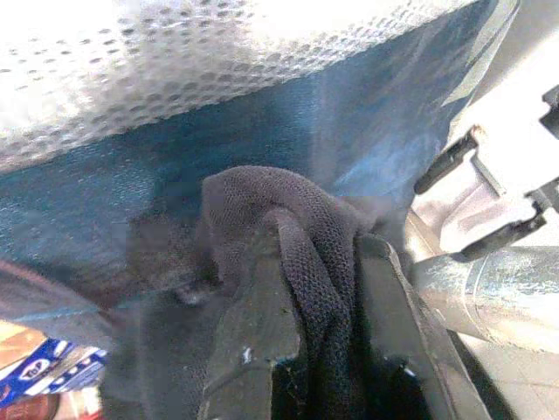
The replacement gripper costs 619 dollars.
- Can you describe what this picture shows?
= A close-up view of a gripper pinching dark fabric in front of a shiny blue surface, with a perforated pale material above and a metal tube and black clips to the right.
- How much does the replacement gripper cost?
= 619 dollars
- Work out how far the spot at (382, 71) is from the camera's viewpoint. Answer in meters. No need to be exact. Number only.
= 0.26
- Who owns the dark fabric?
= The photo can't tell me that.
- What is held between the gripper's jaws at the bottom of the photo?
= A dark mesh-like fabric
- For this image, determine the depth of the point at (288, 227). Answer in meters. No need to be exact. Number only.
= 0.08
